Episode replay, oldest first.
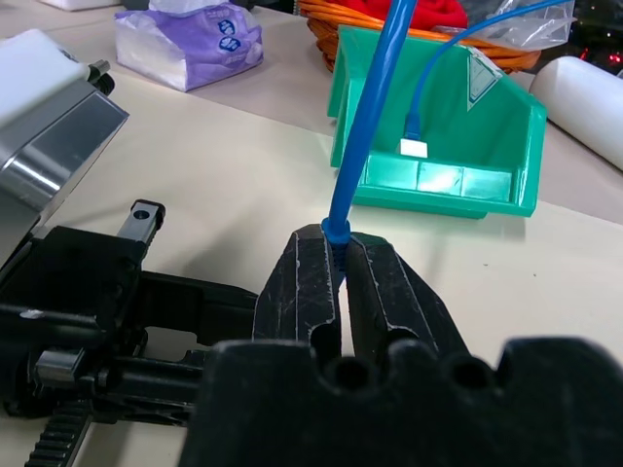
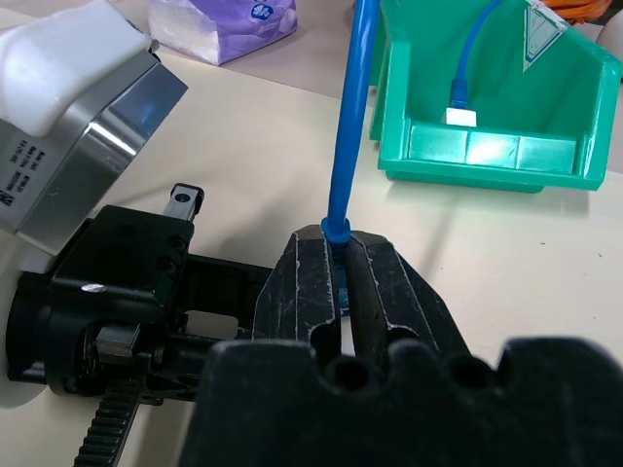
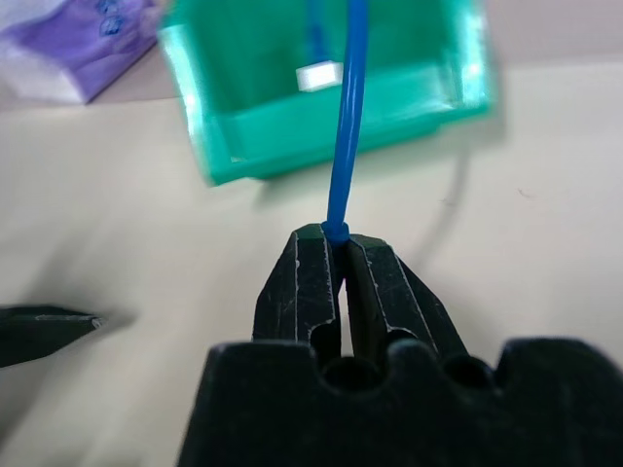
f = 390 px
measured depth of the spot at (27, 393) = 15.1 centimeters
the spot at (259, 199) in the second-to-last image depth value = 22.0 centimeters
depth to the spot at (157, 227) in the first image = 14.8 centimeters
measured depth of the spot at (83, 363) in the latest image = 15.4 centimeters
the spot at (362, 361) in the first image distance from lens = 6.4 centimeters
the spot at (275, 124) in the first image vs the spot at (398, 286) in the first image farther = the spot at (275, 124) in the first image
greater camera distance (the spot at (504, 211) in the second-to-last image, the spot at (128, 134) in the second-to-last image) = the spot at (504, 211) in the second-to-last image
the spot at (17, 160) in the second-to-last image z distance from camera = 7.8 centimeters
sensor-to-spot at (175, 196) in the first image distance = 23.5 centimeters
